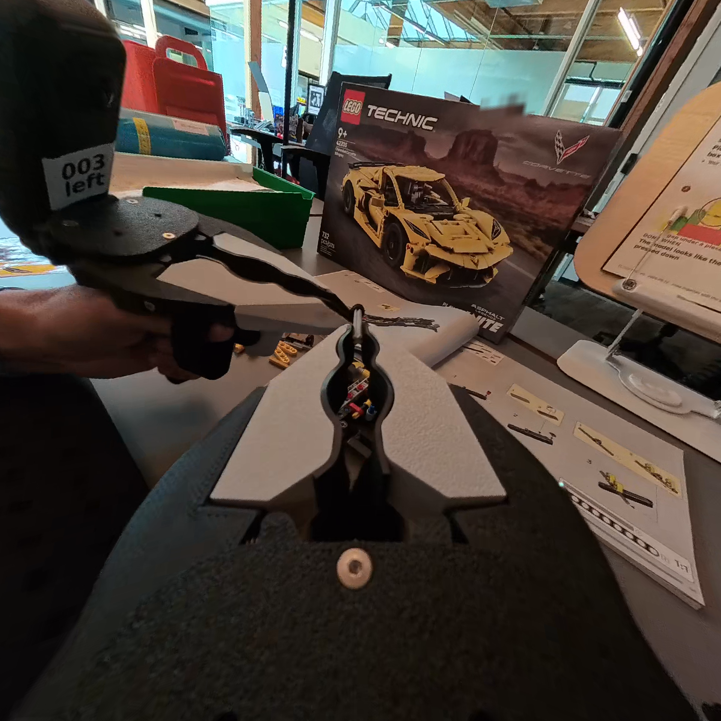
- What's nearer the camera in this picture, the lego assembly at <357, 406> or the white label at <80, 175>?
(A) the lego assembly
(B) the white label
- (B) the white label
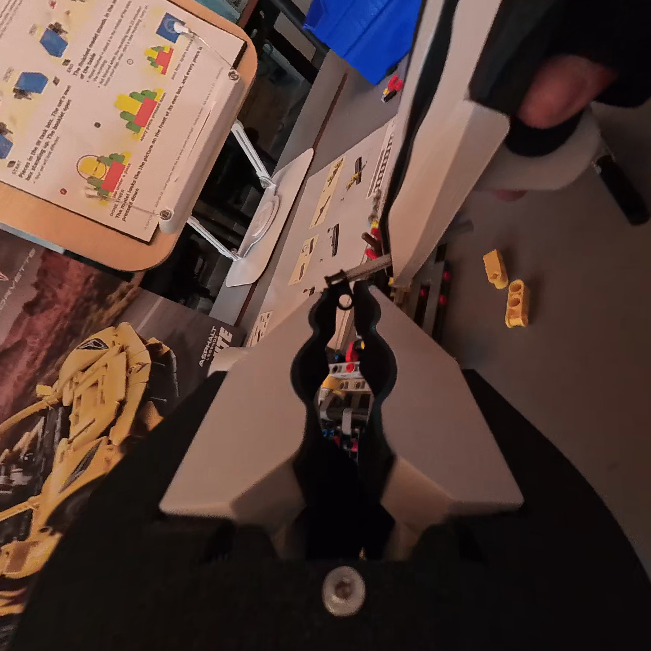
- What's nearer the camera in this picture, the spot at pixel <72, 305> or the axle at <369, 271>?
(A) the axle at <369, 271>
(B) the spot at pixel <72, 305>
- (A) the axle at <369, 271>
